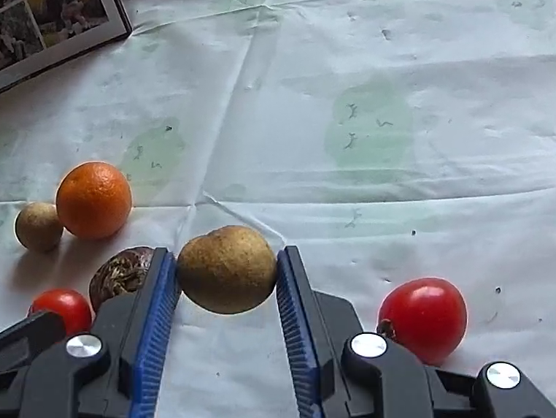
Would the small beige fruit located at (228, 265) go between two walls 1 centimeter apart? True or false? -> false
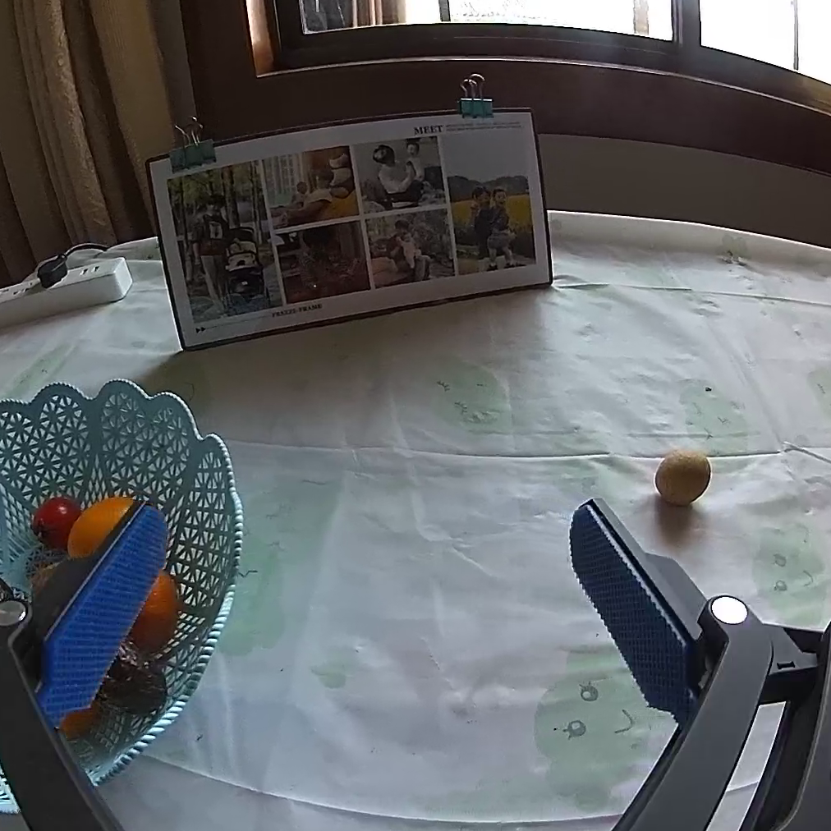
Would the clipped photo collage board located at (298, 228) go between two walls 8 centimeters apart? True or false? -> false
